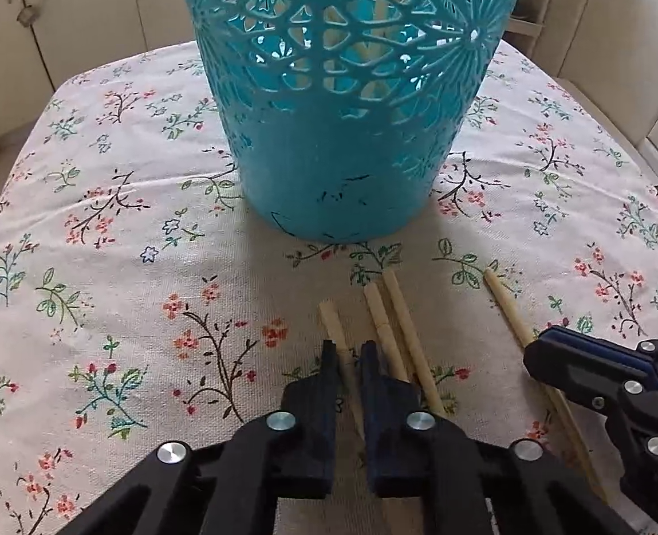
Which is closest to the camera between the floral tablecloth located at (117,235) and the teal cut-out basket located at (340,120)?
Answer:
teal cut-out basket
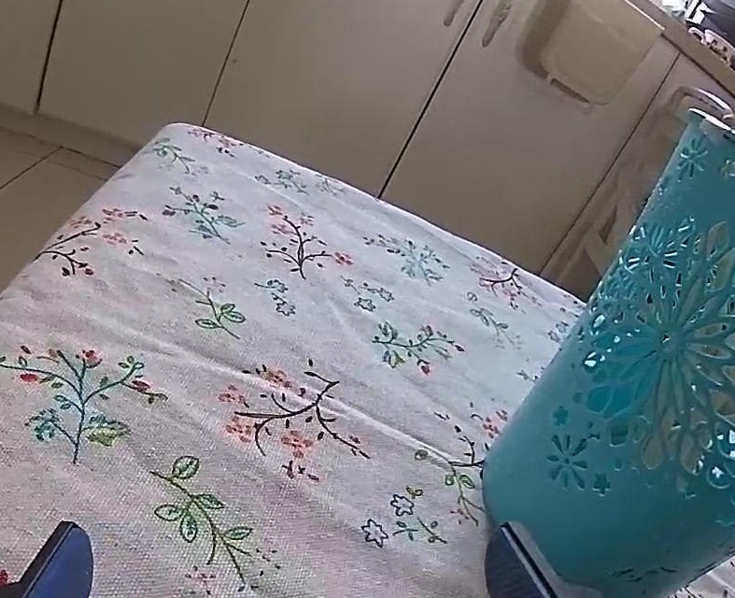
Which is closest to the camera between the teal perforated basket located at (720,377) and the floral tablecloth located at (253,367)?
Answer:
teal perforated basket
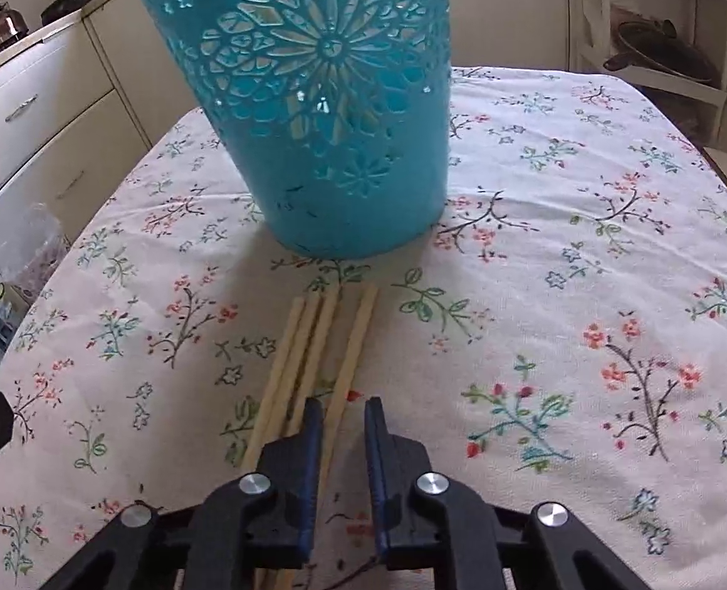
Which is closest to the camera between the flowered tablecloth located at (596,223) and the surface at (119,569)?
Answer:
surface at (119,569)
